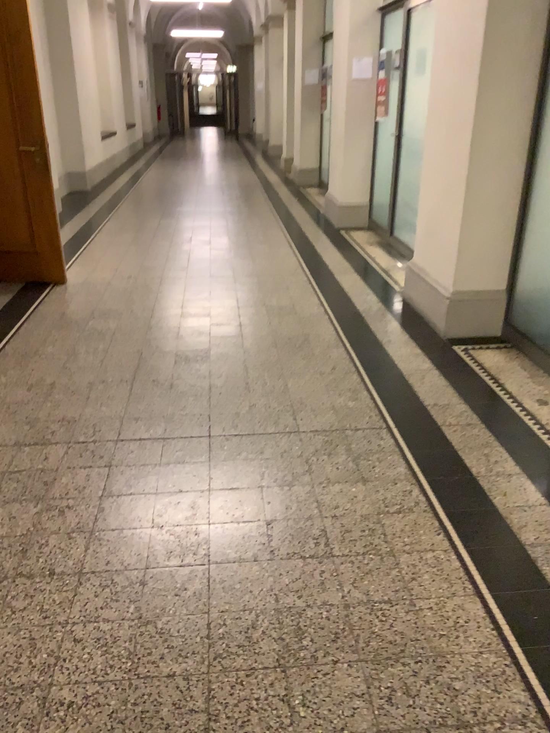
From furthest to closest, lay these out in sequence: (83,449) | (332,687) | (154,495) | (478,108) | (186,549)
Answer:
(478,108)
(83,449)
(154,495)
(186,549)
(332,687)

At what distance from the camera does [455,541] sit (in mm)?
2049

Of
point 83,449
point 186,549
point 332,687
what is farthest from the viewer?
point 83,449

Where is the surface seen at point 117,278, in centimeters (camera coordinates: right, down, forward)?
(-123, -64, 480)

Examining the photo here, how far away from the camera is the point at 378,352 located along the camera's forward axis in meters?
3.60

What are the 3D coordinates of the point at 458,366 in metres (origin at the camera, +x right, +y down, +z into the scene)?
(1.03, 0.04, 3.41)

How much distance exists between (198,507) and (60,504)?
51 cm

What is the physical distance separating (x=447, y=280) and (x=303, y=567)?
2.33m

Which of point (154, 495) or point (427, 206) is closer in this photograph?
point (154, 495)

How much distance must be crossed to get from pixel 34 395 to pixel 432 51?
3198mm

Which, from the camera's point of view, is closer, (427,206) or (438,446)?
(438,446)

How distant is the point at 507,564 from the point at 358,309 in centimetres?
253

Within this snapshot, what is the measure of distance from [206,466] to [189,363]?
1055 millimetres

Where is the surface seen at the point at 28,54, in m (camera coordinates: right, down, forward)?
(-1.75, -2.17, 4.33)

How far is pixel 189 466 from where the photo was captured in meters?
2.47

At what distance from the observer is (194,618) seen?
1.74 metres

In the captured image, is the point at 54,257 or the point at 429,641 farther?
the point at 54,257

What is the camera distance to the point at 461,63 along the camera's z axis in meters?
3.63

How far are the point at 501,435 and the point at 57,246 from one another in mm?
3588

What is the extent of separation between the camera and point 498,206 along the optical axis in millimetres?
3516

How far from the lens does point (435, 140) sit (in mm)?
3996

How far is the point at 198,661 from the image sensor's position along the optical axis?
5.28 ft

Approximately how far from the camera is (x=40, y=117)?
4.50 m
